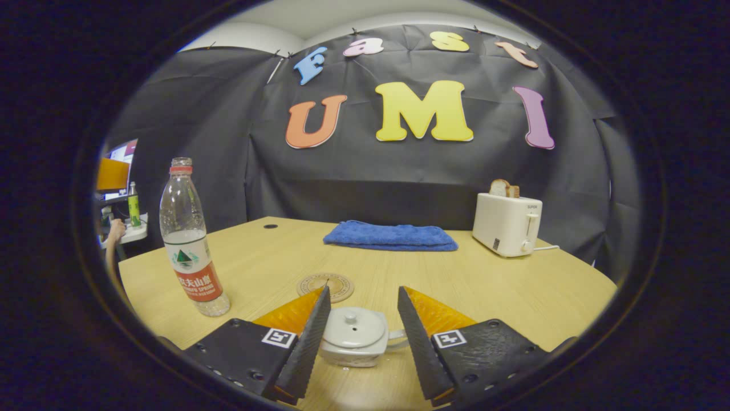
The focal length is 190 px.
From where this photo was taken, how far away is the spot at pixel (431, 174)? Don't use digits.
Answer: Fifty-seven centimetres
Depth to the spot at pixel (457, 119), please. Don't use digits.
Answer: Fifty-two centimetres
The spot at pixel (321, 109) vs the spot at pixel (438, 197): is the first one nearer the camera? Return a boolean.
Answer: False
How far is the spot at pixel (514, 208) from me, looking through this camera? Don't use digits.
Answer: Thirty-one centimetres
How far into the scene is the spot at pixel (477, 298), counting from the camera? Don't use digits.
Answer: Twenty-two centimetres
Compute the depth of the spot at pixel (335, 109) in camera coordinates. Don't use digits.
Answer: Sixty-nine centimetres
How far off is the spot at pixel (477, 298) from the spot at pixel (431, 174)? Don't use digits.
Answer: Forty-six centimetres
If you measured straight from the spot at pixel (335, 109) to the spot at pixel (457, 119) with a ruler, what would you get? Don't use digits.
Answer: Fifty-one centimetres
